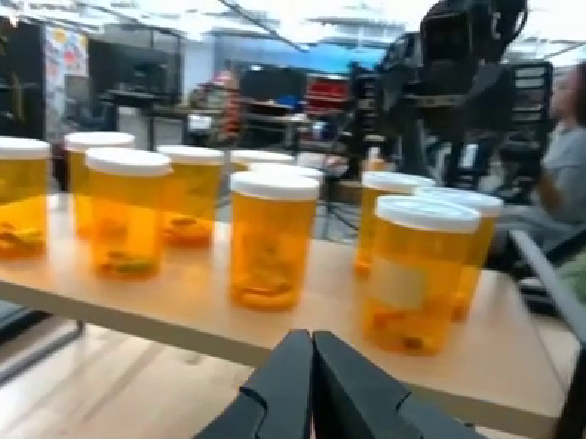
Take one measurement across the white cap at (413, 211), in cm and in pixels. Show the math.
Actual span ~ 4.2 cm
Endpoints: (377, 207), (479, 221)
Apparent span = sqrt((479 - 377)**2 + (221 - 207)**2) = 103 px
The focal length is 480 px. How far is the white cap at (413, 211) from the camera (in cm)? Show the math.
Distance from the camera = focal length * actual span / apparent span = 480 * 4.2 / 103 = 19.6 cm
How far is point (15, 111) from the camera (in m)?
3.760
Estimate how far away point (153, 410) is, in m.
0.395
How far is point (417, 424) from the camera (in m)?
0.064
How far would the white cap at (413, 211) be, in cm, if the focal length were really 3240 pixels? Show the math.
Distance from the camera = focal length * actual span / apparent span = 3240 * 4.2 / 103 = 132.1 cm
